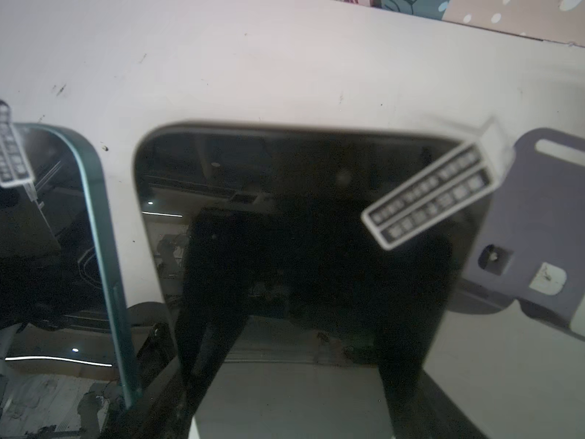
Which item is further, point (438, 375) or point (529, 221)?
point (438, 375)

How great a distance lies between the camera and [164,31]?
0.286m

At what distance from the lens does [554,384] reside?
15.6cm

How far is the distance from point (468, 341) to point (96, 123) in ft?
1.183

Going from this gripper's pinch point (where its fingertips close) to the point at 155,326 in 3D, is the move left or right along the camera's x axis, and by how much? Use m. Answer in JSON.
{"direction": "left", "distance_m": 0.091}

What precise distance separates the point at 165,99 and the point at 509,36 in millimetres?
370

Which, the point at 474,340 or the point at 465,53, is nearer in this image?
the point at 474,340

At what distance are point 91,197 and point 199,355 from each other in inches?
2.14

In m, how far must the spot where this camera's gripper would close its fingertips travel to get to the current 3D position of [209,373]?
0.030

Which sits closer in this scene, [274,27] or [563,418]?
[563,418]

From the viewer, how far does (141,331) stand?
0.163 m

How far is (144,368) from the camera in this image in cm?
15.0

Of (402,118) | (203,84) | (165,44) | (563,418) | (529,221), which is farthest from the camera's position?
(165,44)

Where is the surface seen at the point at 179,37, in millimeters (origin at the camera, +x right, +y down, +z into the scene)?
(-130, -196, 281)

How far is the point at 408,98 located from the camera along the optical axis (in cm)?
23.8

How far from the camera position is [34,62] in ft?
0.906

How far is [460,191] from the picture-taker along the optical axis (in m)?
0.045

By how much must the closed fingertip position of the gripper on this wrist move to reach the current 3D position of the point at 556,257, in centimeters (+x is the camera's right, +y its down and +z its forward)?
(13.2, -3.1, 2.7)

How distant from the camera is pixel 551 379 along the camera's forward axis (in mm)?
156

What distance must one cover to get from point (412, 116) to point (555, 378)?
0.678ft

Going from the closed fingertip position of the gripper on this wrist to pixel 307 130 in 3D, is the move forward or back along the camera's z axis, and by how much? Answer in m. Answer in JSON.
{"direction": "back", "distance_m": 0.050}

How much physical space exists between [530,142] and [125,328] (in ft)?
0.611

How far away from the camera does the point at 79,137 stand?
72mm

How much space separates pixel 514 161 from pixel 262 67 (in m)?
0.234

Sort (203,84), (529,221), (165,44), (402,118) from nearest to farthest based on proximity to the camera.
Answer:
(529,221) < (402,118) < (203,84) < (165,44)

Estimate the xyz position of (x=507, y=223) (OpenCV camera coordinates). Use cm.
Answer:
(10.9, 0.2, 12.4)

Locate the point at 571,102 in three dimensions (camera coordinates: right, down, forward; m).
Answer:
(0.264, -0.104, 0.230)
